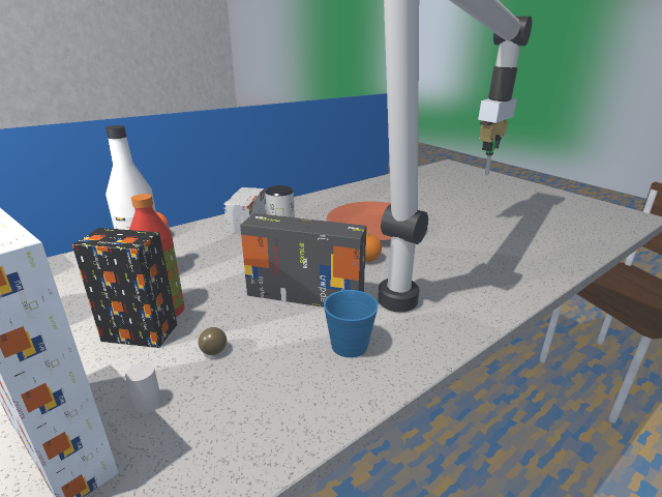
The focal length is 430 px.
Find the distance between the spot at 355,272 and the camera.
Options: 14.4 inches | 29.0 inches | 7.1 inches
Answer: 29.0 inches
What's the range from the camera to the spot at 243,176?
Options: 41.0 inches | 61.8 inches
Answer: 61.8 inches
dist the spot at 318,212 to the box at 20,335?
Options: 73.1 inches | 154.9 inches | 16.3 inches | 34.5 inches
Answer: 34.5 inches
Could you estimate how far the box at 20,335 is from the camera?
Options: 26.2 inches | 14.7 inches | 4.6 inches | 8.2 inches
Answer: 14.7 inches
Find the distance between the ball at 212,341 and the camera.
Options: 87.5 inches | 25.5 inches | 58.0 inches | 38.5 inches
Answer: 25.5 inches
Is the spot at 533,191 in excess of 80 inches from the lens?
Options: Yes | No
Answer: No
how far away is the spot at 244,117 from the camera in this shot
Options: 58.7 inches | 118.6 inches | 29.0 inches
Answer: 58.7 inches
